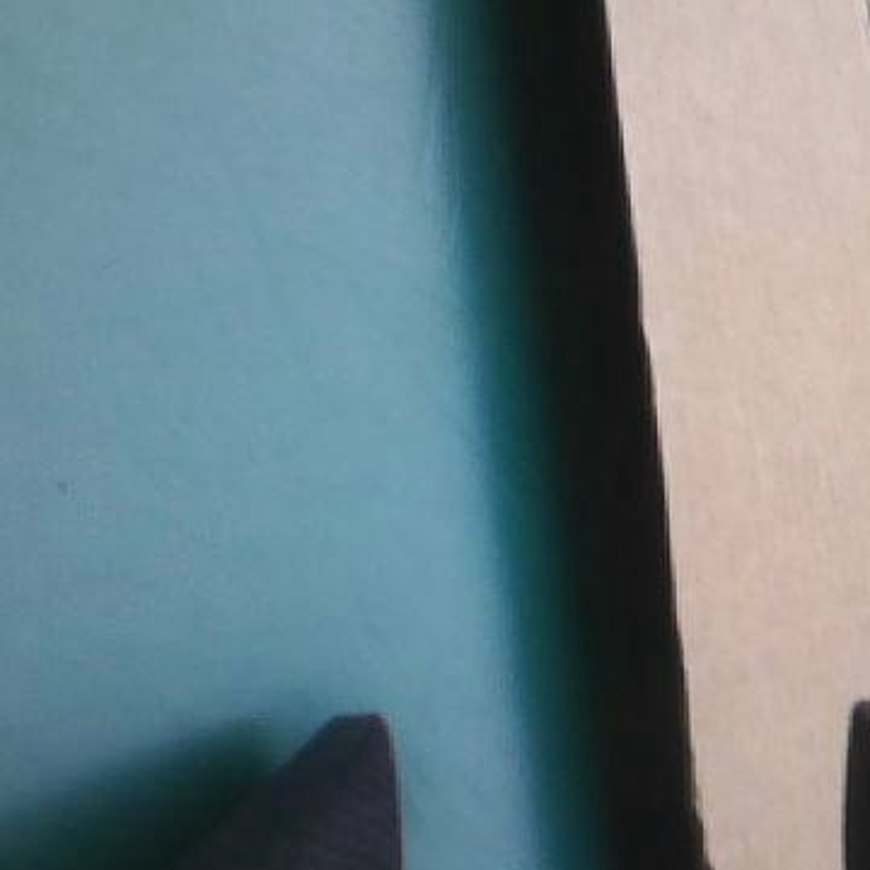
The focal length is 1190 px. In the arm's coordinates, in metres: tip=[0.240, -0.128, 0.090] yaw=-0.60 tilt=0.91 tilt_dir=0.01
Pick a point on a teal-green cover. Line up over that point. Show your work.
Teal-green cover: pixel (136, 395)
Spot straight below the gripper: (452, 772)
Gap right in the picture ≈ -0.038 m
Gap up in the picture ≈ 0.039 m
Picture right, in the arm's axes = (cos(yaw), sin(yaw)) = (cos(-0.60), sin(-0.60)) = (0.825, -0.565)
Picture up, in the arm's axes = (-sin(yaw), cos(yaw)) = (0.565, 0.825)
Move = gap right × picture right + gap up × picture up = -0.038 × (0.825, -0.565) + 0.039 × (0.565, 0.825) = (-0.009, 0.054) m
New position = tip + move = (0.240, -0.128) + (-0.009, 0.054) = (0.231, -0.074) m
Length of the move = √((-0.009)² + 0.054²) = 0.055 m
Lined up before moving (within 0.02 m)? 0.055 ≥ 0.02, so no
